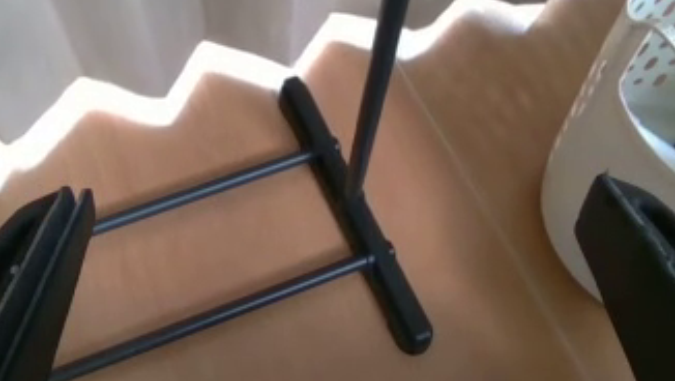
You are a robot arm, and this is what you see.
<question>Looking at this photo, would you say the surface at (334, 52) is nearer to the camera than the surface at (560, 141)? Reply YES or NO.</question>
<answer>NO</answer>
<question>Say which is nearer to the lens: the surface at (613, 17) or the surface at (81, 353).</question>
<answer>The surface at (81, 353)</answer>
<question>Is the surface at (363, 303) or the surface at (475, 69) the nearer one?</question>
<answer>The surface at (363, 303)</answer>
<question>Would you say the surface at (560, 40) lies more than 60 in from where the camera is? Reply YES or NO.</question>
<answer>NO</answer>
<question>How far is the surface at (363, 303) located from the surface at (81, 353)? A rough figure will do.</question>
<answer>Approx. 14 in</answer>
